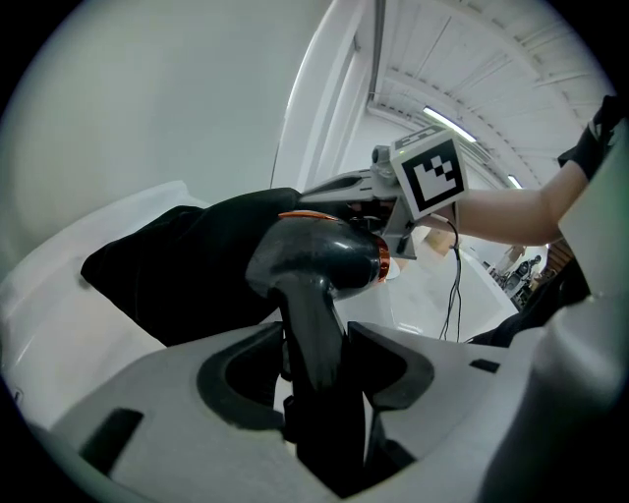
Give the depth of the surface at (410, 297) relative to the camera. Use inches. About 63.9 in from the camera.
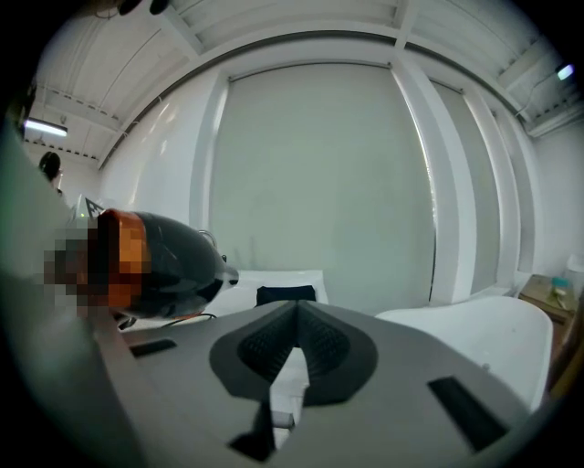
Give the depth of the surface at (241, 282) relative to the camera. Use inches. About 24.3 in from the camera.
